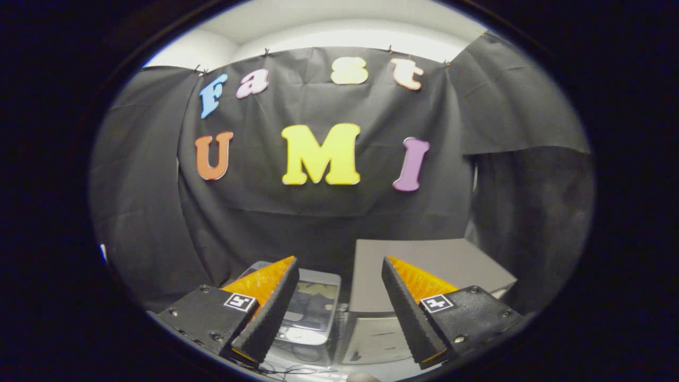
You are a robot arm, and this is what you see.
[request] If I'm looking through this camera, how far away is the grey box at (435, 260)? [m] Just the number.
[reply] 0.338
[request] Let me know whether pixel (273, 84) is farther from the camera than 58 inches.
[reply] no
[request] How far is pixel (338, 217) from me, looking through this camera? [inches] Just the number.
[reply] 32.7
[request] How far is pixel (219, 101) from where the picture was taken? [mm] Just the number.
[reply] 709
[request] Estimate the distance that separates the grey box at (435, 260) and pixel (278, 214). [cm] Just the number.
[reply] 75.1
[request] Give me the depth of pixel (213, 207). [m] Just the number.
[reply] 0.831
